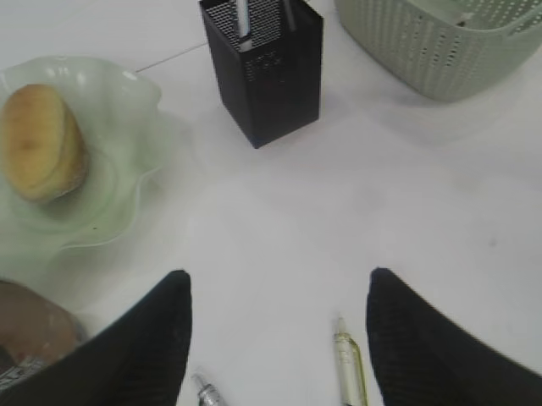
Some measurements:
Determine whether the spot at pixel 492,236 is positioned farther from the camera than the spot at pixel 351,378. Answer: Yes
Distance of the spot at pixel 399,283 relative to the spot at pixel 351,378 in metres? Answer: Approximately 0.190 m
Can you estimate how far the spot at pixel 412,41 is from the spot at pixel 347,273 in metres? Answer: Approximately 0.206 m
From the spot at pixel 492,236, how far is the spot at pixel 102,203 in metres? Answer: Approximately 0.320 m
What's the z-distance of the spot at pixel 412,41 from the camera in metres? Answer: Approximately 0.360 m
I need to know which is nearer the camera, the spot at pixel 399,283 or the spot at pixel 249,328. Answer: The spot at pixel 399,283
Are the camera and the spot at pixel 347,273 separated by more than 0.18 m? Answer: Yes
